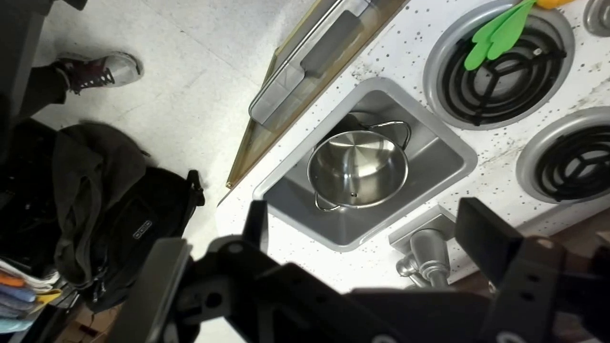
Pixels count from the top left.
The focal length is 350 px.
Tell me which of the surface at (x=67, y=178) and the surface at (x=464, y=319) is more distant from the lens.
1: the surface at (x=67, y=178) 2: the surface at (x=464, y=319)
1
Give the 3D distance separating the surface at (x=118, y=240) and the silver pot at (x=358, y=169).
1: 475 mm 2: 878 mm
2
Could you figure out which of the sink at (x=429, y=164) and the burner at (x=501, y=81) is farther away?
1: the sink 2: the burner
1
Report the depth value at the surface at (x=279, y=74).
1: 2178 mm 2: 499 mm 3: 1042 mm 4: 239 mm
2
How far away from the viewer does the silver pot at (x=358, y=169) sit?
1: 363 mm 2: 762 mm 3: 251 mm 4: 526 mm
4
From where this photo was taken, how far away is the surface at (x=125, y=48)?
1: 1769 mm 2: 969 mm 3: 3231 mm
2
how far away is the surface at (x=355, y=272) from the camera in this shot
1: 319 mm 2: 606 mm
2
